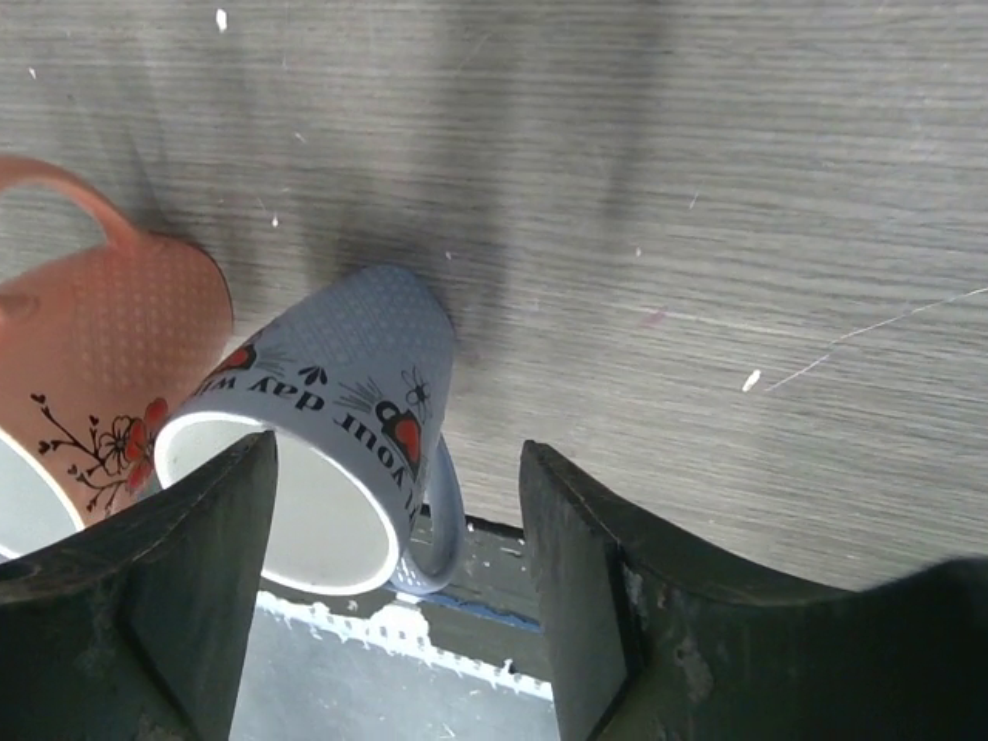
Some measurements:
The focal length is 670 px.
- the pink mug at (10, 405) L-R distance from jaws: Left 9.7 centimetres
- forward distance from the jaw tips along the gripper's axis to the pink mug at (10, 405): 1.7 centimetres
